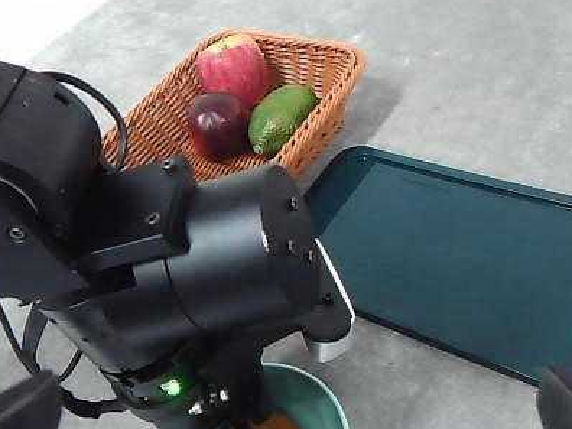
The picture puts point 568,425 at a depth of 10.8 centimeters.
The picture puts point 224,191 at a depth of 26.0 centimeters.
The picture puts point 470,42 at a depth of 68.8 centimeters.
The picture puts point 363,25 at a depth of 76.0 centimeters.
The picture puts point 506,179 at a depth of 54.4 centimeters.
The picture puts point 278,292 at a depth of 24.9 centimeters.
